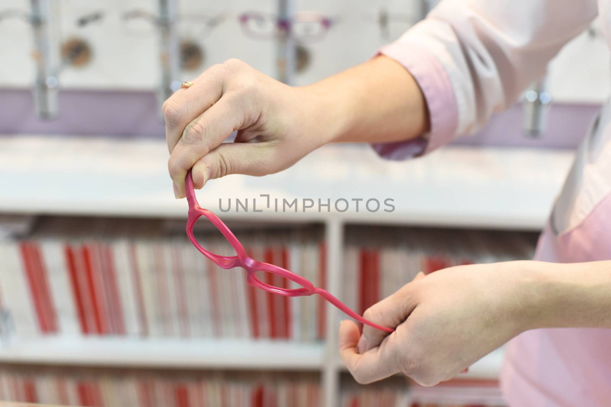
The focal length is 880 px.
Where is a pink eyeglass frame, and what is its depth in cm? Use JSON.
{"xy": [256, 264], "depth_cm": 75.3}
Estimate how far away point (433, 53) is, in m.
0.920
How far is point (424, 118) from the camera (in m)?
0.934
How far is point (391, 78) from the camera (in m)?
0.902
